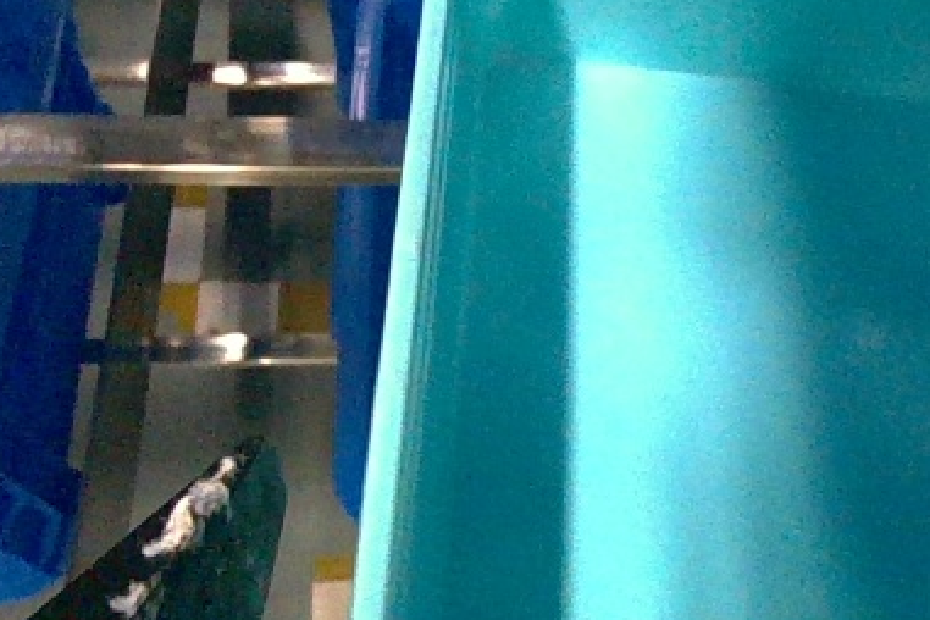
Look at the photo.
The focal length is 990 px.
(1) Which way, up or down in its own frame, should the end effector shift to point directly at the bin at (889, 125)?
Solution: down
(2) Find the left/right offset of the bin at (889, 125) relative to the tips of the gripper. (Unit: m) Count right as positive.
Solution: 0.081
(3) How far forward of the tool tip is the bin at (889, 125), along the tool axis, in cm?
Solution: 21.1
